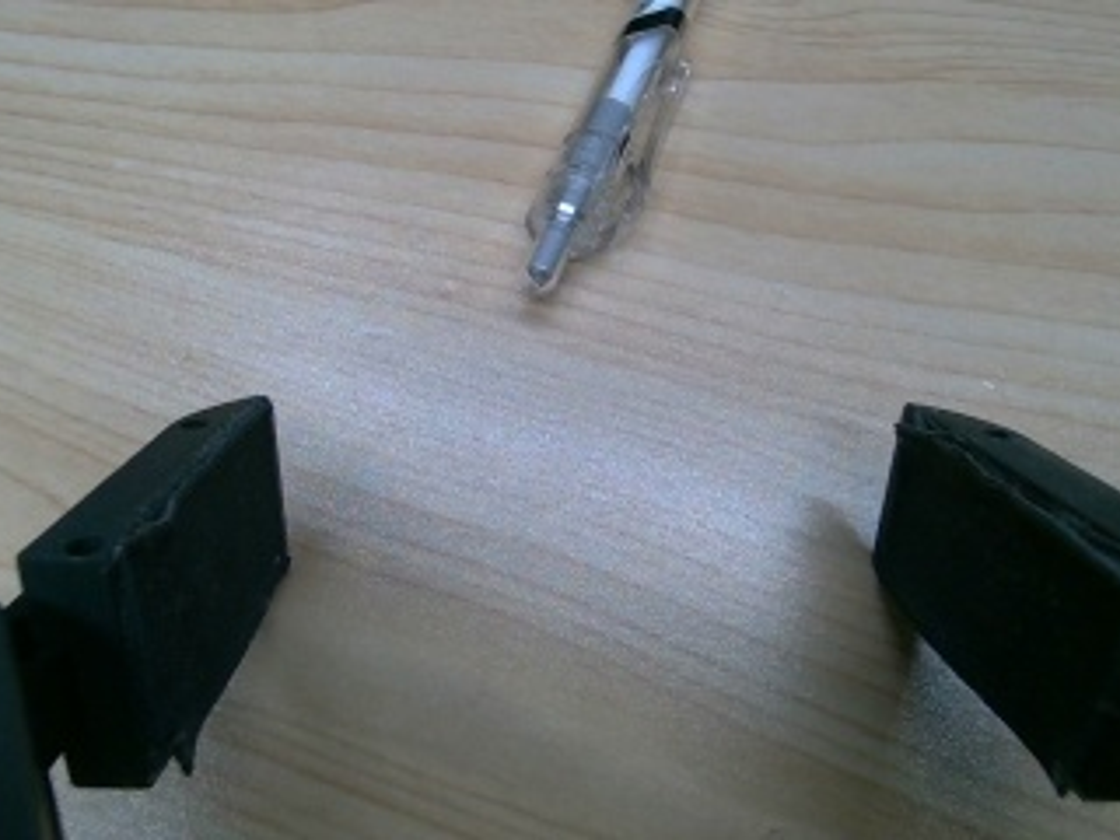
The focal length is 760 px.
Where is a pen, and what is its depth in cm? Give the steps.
Position in the image: (586, 208)
Edge pixels: (576, 127), (648, 163)
Span in pixels = √((648 − 576)² + (163 − 127)²) = 80 px
Physical span ≈ 1.3 cm
Depth = focal length × physical span ÷ span in pixels = 760 × 1.3 ÷ 80 = 12.3 cm
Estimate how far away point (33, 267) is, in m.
0.123
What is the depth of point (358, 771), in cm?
8.9
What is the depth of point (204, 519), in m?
0.072
